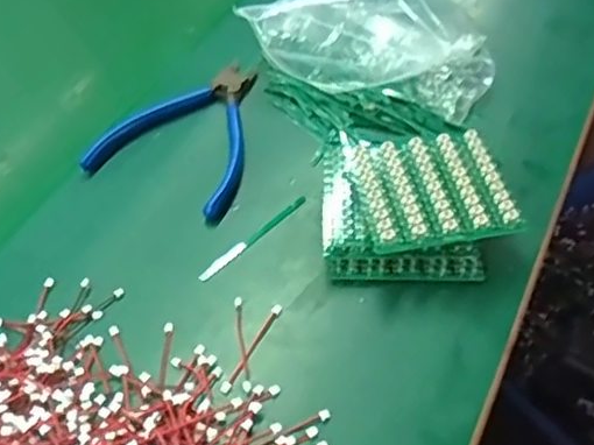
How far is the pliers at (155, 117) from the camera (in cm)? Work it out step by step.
Edge pixels: (256, 78), (203, 209)
Physical size across the line of sight ≈ 9.7 cm
Size in the image = √((256 - 203)² + (209 - 78)²) = 141 px
Focal length ≈ 690 px
Depth = focal length · physical size / size in the image = 690 · 9.7 / 141 = 47.5 cm
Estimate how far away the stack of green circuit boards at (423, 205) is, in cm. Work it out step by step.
Edge pixels: (322, 220), (524, 221)
Physical size across the line of sight ≈ 12.2 cm
Size in the image = √((524 - 322)² + (221 - 220)²) = 202 px
Depth = focal length · physical size / size in the image = 690 · 12.2 / 202 = 41.7 cm
